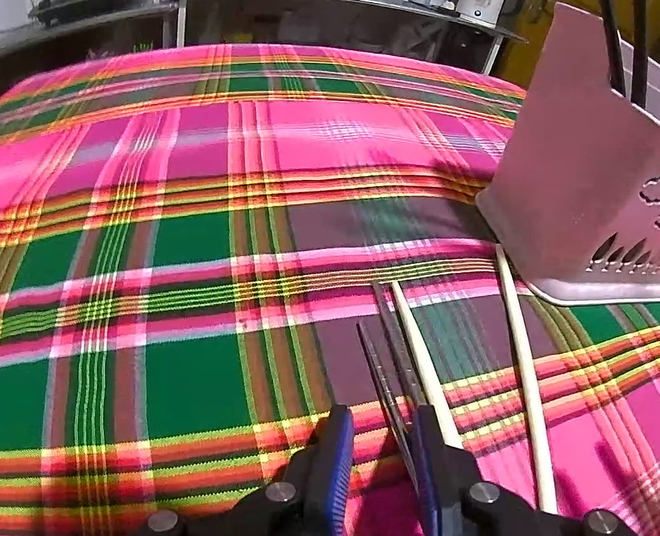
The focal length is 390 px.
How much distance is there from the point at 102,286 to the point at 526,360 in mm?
185

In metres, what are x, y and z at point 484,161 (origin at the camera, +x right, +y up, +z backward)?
(0.118, 0.087, -0.281)

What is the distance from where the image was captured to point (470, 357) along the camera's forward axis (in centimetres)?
14.8

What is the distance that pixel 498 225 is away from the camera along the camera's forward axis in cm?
21.6

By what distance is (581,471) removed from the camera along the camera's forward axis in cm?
11.3

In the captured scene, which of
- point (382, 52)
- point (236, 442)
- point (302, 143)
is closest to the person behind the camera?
point (236, 442)

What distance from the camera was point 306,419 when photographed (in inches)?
4.87

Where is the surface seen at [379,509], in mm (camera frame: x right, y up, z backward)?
(14, -75, -104)

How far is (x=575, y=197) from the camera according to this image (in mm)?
155

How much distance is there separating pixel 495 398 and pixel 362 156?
0.170m

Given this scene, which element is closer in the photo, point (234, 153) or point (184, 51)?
point (234, 153)

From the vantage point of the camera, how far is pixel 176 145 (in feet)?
0.764

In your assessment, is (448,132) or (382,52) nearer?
(448,132)

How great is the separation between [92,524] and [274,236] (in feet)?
0.471

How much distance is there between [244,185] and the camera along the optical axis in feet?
0.687

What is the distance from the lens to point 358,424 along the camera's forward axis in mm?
124

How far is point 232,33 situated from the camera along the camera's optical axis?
120.6cm

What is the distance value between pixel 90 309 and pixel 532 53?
161.9cm

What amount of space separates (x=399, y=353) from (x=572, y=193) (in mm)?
113

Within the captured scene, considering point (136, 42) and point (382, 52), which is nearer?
point (136, 42)

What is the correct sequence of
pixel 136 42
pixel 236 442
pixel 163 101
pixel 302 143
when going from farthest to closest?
pixel 136 42, pixel 163 101, pixel 302 143, pixel 236 442

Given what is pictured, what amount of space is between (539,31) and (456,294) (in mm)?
1522

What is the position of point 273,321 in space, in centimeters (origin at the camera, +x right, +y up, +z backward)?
(-2.2, -2.0, -15.0)
